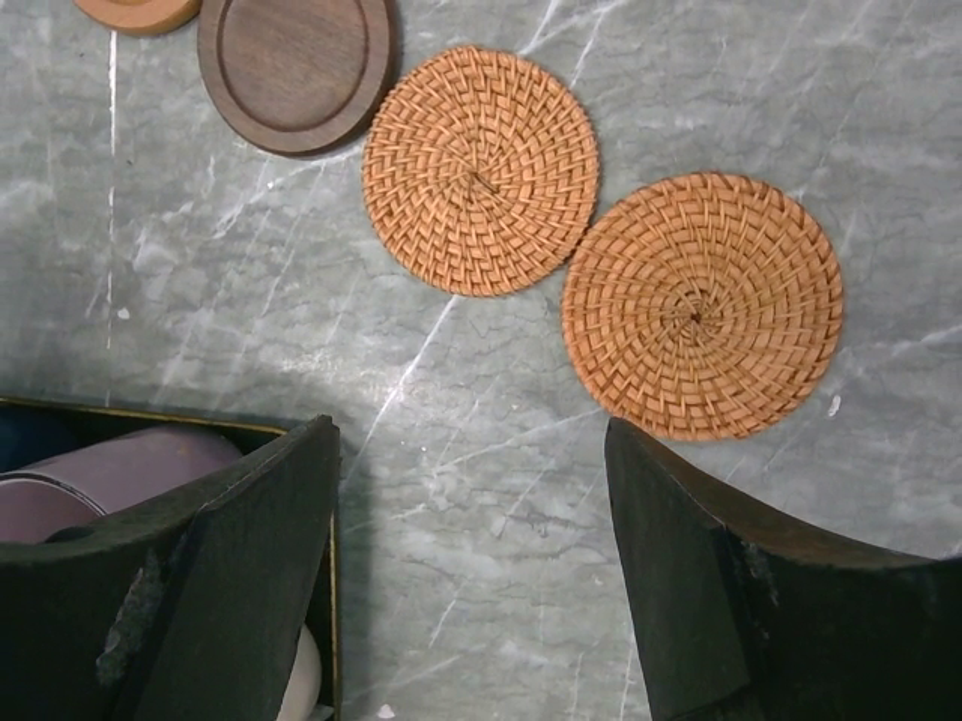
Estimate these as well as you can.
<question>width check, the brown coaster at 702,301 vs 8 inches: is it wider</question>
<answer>no</answer>
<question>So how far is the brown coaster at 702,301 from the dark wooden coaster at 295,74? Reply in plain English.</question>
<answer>Straight line: 7.6 inches.</answer>
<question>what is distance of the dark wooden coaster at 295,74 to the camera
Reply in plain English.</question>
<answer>Its depth is about 9.7 inches.</answer>
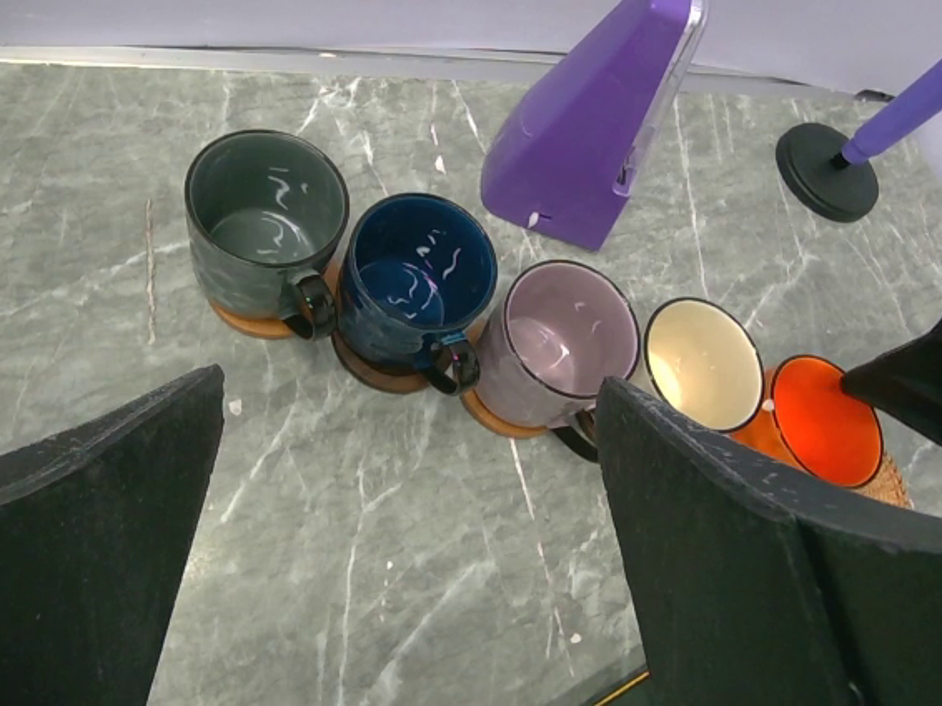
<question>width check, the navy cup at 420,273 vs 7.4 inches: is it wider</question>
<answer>no</answer>
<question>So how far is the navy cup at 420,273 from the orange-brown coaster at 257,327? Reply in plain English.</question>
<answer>Straight line: 4.4 inches.</answer>
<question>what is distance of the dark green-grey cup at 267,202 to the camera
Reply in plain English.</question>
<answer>Its depth is about 16.7 inches.</answer>
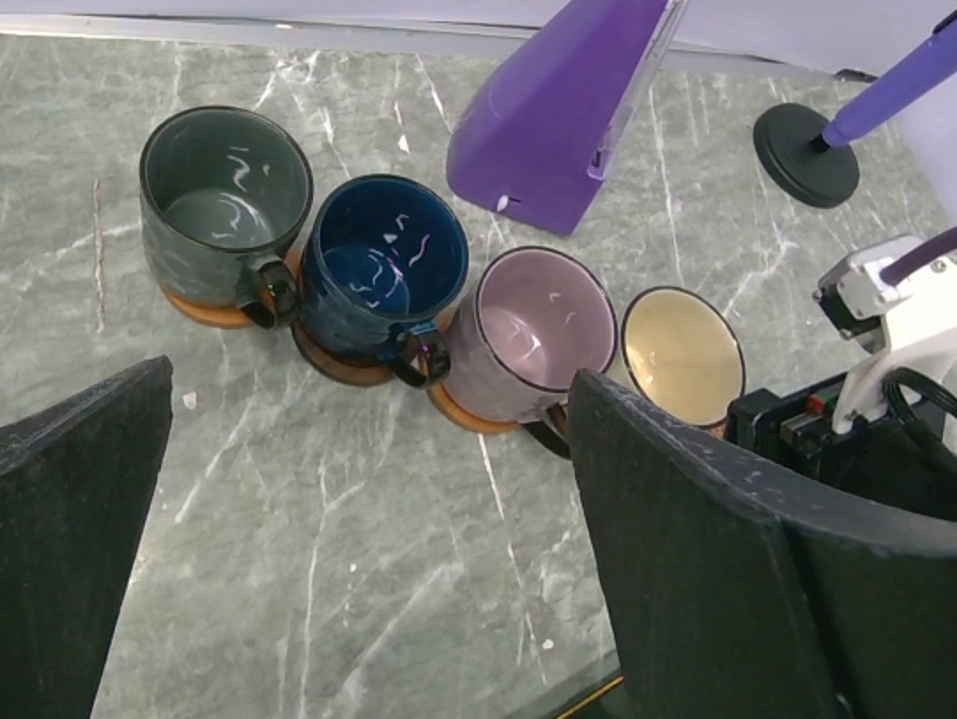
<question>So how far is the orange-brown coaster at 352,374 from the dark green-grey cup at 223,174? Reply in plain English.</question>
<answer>Straight line: 5.7 inches.</answer>
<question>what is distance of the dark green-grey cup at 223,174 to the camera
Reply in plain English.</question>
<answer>Its depth is about 16.4 inches.</answer>
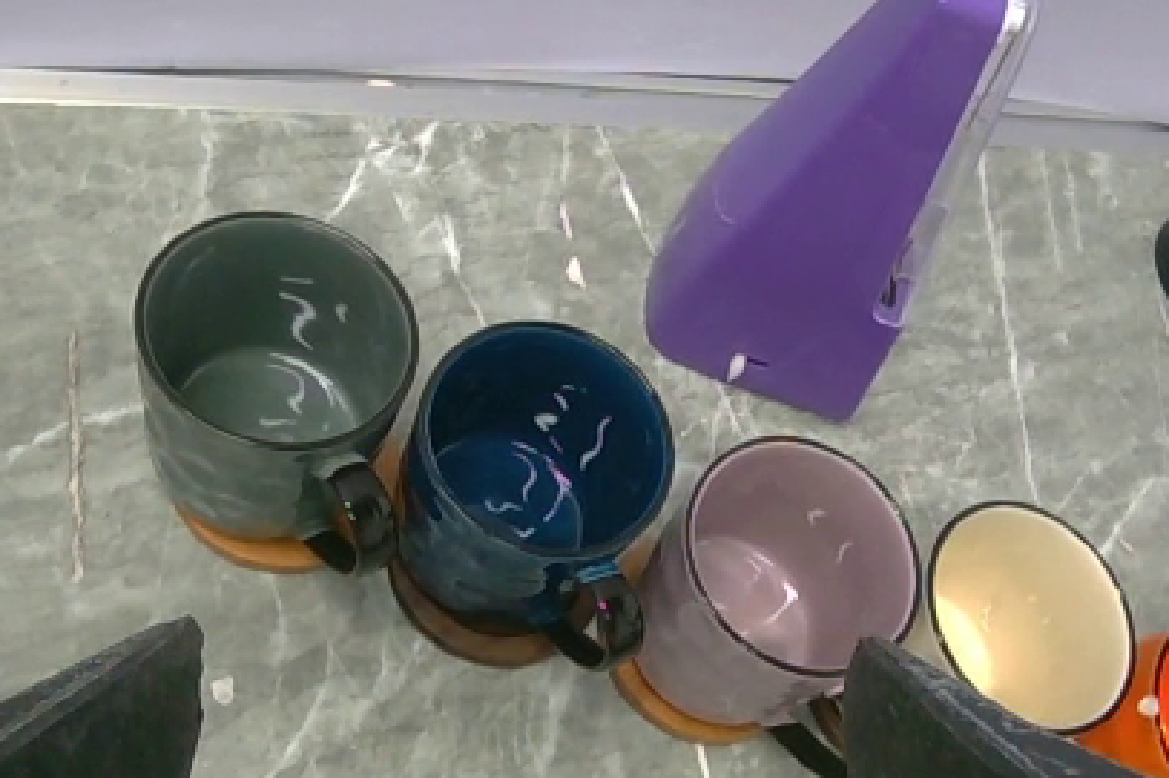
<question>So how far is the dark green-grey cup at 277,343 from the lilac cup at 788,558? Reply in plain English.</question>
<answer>Straight line: 8.5 inches.</answer>
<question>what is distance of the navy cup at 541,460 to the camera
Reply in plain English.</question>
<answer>Its depth is about 17.3 inches.</answer>
